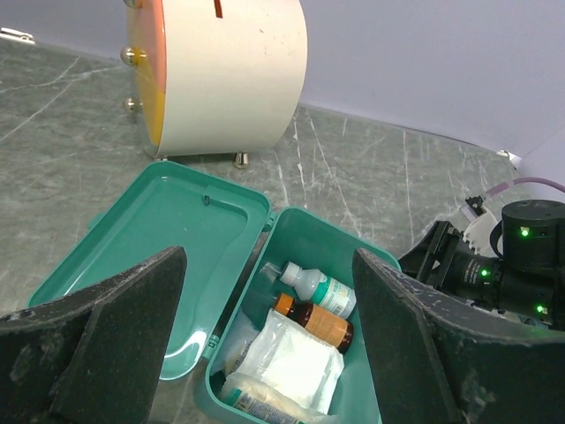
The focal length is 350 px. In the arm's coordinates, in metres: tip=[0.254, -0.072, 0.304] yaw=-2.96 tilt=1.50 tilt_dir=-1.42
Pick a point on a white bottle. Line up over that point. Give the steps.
White bottle: at (316, 287)
Spot straight below the gripper: (213, 351)
Error right in the picture ≈ 0.132 m
Error up in the picture ≈ 0.109 m
Picture right, in the arm's axes = (cos(yaw), sin(yaw)) = (cos(-2.96), sin(-2.96)) = (-0.984, -0.181)
Picture up, in the arm's axes = (-sin(yaw), cos(yaw)) = (0.181, -0.984)
Move = error right * picture right + error up * picture up = 0.132 * (-0.984, -0.181) + 0.109 * (0.181, -0.984) = (-0.110, -0.131) m
Target = tip + move = (0.254, -0.072) + (-0.110, -0.131) = (0.144, -0.203) m
Distance to move = sqrt((-0.110)^2 + (-0.131)^2) = 0.171 m
Lined up to begin with (within 0.02 m)? 0.171 >= 0.02, so no
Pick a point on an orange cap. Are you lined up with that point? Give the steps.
Orange cap: at (283, 304)
Spot straight below the gripper: (213, 351)
Error right in the picture ≈ 0.091 m
Error up in the picture ≈ 0.084 m
Picture right, in the arm's axes = (cos(yaw), sin(yaw)) = (cos(-2.96), sin(-2.96)) = (-0.984, -0.181)
Picture up, in the arm's axes = (-sin(yaw), cos(yaw)) = (0.181, -0.984)
Move = error right * picture right + error up * picture up = 0.091 * (-0.984, -0.181) + 0.084 * (0.181, -0.984) = (-0.074, -0.099) m
Target = tip + move = (0.254, -0.072) + (-0.074, -0.099) = (0.180, -0.171) m
Distance to move = sqrt((-0.074)^2 + (-0.099)^2) = 0.124 m
Lined up (within 0.02 m)? 0.124 >= 0.02, so no
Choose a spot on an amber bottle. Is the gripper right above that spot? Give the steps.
Amber bottle: at (327, 326)
Spot straight below the gripper: (213, 351)
Error right in the picture ≈ 0.142 m
Error up in the picture ≈ 0.061 m
Picture right, in the arm's axes = (cos(yaw), sin(yaw)) = (cos(-2.96), sin(-2.96)) = (-0.984, -0.181)
Picture up, in the arm's axes = (-sin(yaw), cos(yaw)) = (0.181, -0.984)
Move = error right * picture right + error up * picture up = 0.142 * (-0.984, -0.181) + 0.061 * (0.181, -0.984) = (-0.129, -0.086) m
Target = tip + move = (0.254, -0.072) + (-0.129, -0.086) = (0.125, -0.158) m
Distance to move = sqrt((-0.129)^2 + (-0.086)^2) = 0.155 m
Lined up (within 0.02 m)? 0.155 >= 0.02, so no
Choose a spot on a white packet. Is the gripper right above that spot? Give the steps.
White packet: at (287, 358)
Spot straight below the gripper: (213, 351)
Error right in the picture ≈ 0.092 m
Error up in the picture ≈ 0.021 m (as if seen from straight overhead; perspective puts the point's pixel below the landing spot)
Picture right, in the arm's axes = (cos(yaw), sin(yaw)) = (cos(-2.96), sin(-2.96)) = (-0.984, -0.181)
Picture up, in the arm's axes = (-sin(yaw), cos(yaw)) = (0.181, -0.984)
Move = error right * picture right + error up * picture up = 0.092 * (-0.984, -0.181) + 0.021 * (0.181, -0.984) = (-0.087, -0.037) m
Target = tip + move = (0.254, -0.072) + (-0.087, -0.037) = (0.167, -0.109) m
Distance to move = sqrt((-0.087)^2 + (-0.037)^2) = 0.095 m
Lined up (within 0.02 m)? 0.095 >= 0.02, so no
